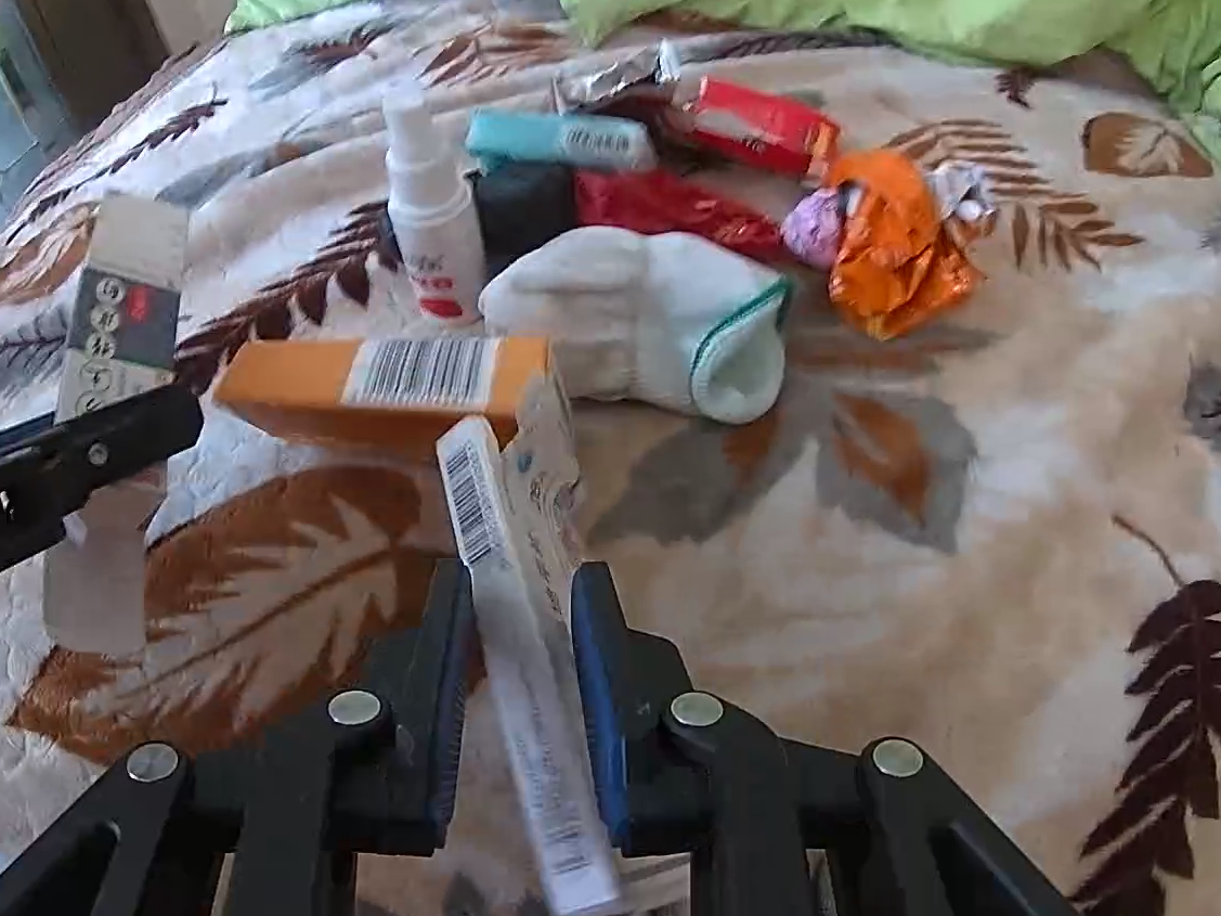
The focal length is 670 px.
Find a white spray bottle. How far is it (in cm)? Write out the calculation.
Location: (429, 221)
Endpoints: (389, 217), (474, 198)
Apparent size = sqrt((474 - 389)^2 + (217 - 198)^2) = 87 px
Physical size: about 3.0 cm
Distance = focal length * physical size / apparent size = 670 * 3.0 / 87 = 23.1 cm
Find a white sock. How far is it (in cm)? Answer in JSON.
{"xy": [635, 319], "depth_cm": 19.8}
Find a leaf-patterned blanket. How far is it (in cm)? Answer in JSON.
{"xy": [1014, 525], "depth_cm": 15.3}
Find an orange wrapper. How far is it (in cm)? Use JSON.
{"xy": [895, 248], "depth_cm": 19.0}
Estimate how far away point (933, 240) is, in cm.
18.8
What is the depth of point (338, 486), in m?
0.214
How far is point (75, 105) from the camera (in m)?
0.808
